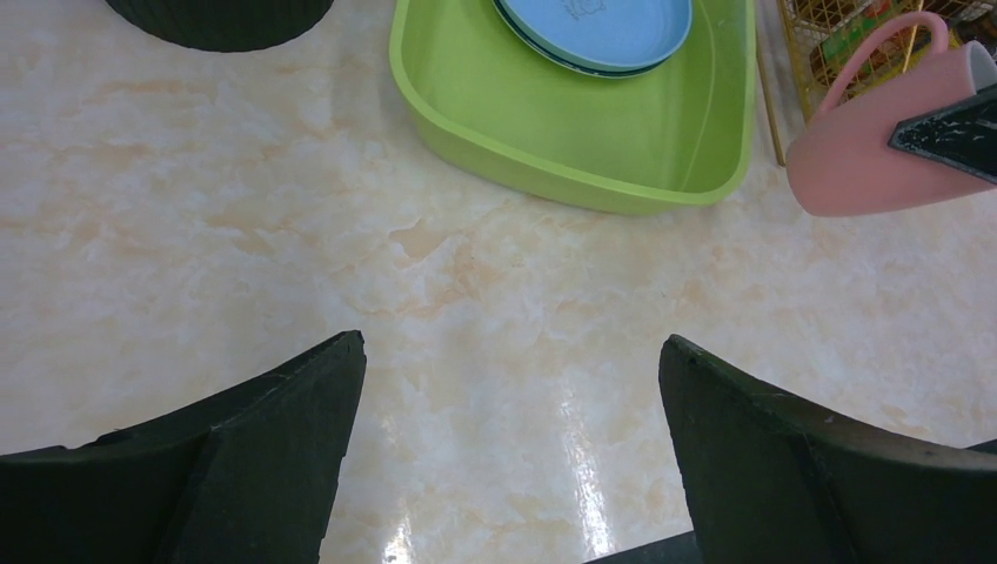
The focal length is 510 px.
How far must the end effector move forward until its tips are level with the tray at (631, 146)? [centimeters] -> 30.3cm.
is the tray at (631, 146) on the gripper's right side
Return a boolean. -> True
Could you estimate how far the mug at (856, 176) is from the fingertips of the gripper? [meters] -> 0.281m.
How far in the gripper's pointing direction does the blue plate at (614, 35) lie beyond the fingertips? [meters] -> 0.397m.
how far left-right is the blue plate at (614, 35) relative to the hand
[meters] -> Right by 0.099m.
